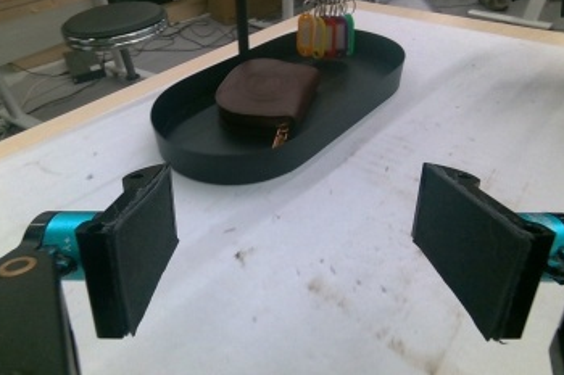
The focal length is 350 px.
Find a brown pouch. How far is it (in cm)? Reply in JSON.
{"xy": [268, 87], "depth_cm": 32.7}
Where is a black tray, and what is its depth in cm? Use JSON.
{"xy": [215, 156], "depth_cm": 25.2}
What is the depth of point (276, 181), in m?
0.271
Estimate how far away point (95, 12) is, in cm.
107.2
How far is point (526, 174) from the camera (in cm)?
26.2
